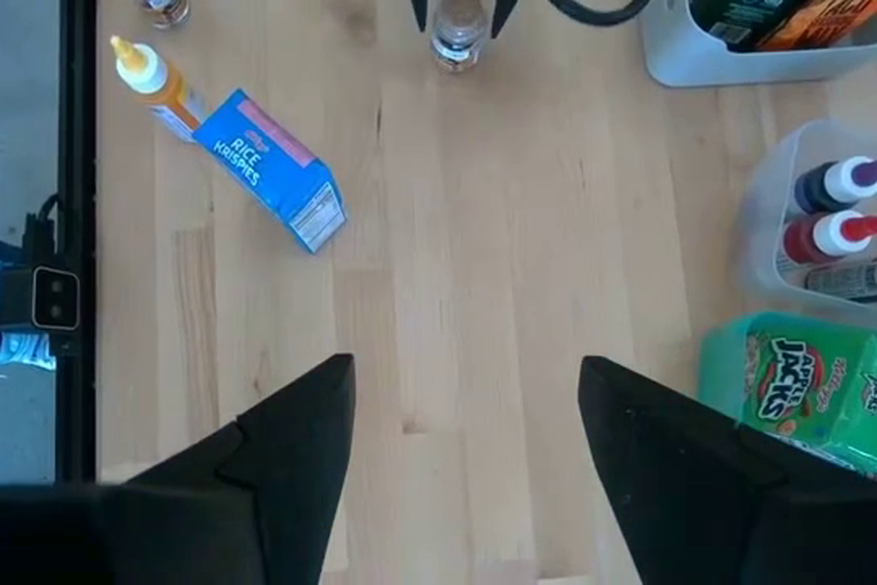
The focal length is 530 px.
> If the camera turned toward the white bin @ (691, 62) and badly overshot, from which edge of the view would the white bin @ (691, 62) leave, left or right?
left
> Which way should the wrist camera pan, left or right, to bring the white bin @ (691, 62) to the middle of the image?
right
